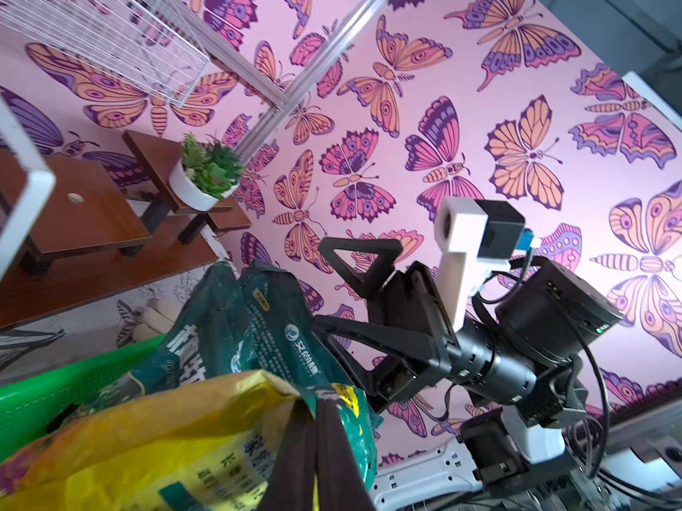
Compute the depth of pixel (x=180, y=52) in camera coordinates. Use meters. It's 0.520 meters away.
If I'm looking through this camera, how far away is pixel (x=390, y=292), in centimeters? About 27.5 centimeters from the camera.
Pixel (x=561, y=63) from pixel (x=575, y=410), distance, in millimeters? roughly 653 millimeters
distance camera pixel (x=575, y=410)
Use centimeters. The depth is 26.7 centimeters.
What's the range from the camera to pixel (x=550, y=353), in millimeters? Pixel (x=550, y=353) sits about 231 millimeters away.
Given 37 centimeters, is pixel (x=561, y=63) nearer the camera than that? no
